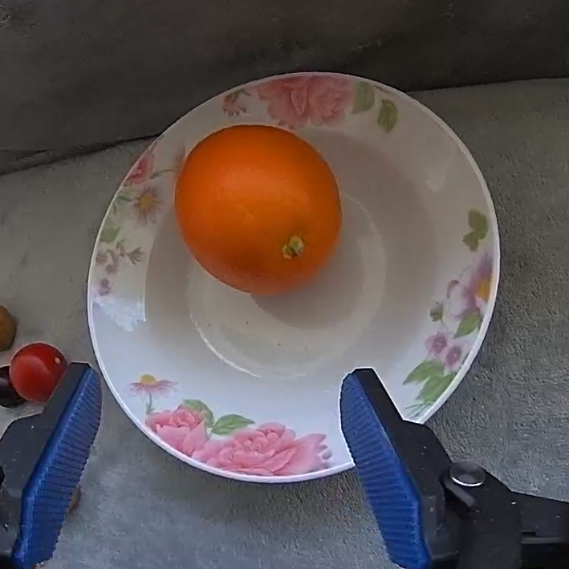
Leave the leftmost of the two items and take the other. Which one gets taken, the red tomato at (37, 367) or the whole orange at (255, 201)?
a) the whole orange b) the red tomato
a) the whole orange
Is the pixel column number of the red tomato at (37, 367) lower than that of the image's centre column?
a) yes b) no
a) yes
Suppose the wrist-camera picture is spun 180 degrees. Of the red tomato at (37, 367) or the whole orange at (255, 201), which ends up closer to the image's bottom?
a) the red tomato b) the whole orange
b) the whole orange
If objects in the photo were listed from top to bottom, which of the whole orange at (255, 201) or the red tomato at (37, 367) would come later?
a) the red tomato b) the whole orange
a) the red tomato
